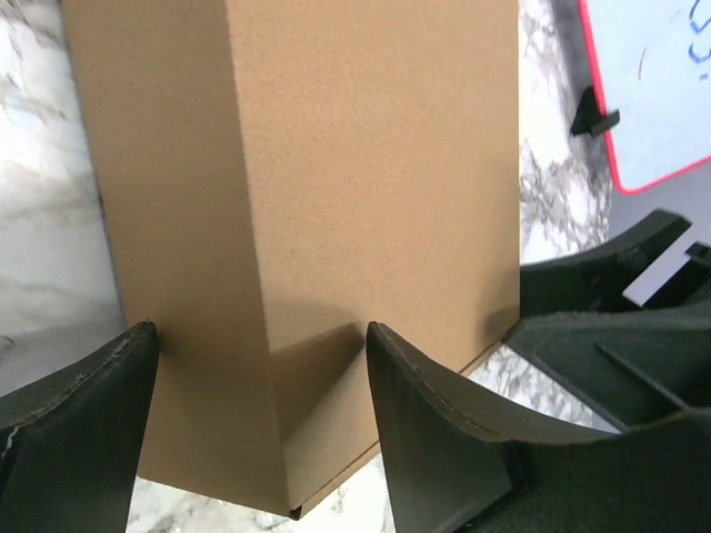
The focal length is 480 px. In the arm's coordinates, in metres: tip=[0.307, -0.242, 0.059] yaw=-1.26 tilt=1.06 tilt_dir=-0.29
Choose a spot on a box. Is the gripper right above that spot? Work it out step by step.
Box: at (310, 166)
Going straight down, the gripper lands at: (262, 333)
Error right in the image ≈ -0.002 m
Error up in the image ≈ 0.049 m
Image right, in the arm's axes = (cos(yaw), sin(yaw)) = (cos(-1.26), sin(-1.26)) = (0.306, -0.952)
Image up, in the arm's axes = (-sin(yaw), cos(yaw)) = (0.952, 0.306)
Move = error right · image right + error up · image up = -0.002 · (0.306, -0.952) + 0.049 · (0.952, 0.306) = (0.046, 0.017) m
New position = tip + move = (0.307, -0.242) + (0.046, 0.017) = (0.353, -0.225) m
Length of the move = √(0.046² + 0.017²) = 0.049 m
Lined up (within 0.02 m)? 0.049 ≥ 0.02, so no
